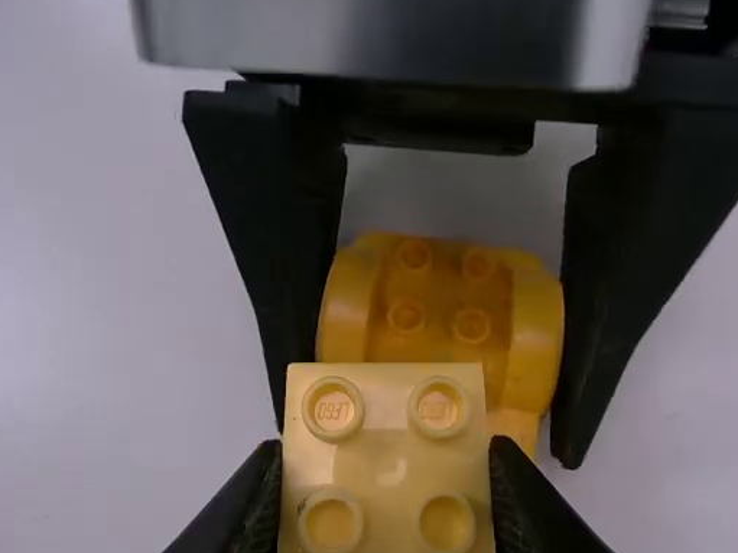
> Can you measure pixel 278,371 to pixel 712,467 (cm)?
11.1 cm
> Can you measure pixel 161,270 to pixel 516,61 (cm)?
13.6 cm
> Can you measure pixel 276,272 to pixel 291,526 (cm)?
4.9 cm
> depth from camera for pixel 161,270
Answer in cm.
17.3 cm
